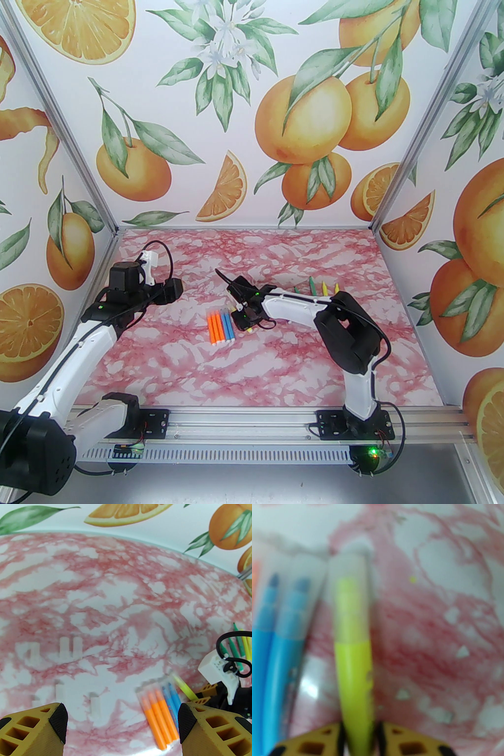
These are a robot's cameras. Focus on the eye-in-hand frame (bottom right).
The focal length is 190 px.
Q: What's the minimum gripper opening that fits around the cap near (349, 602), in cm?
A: It measures about 1.5 centimeters.
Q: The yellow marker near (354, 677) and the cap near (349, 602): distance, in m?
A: roughly 0.031 meters
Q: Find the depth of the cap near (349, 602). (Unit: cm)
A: 7.6 centimeters.
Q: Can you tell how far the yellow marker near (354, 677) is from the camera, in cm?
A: Roughly 7.6 centimeters.
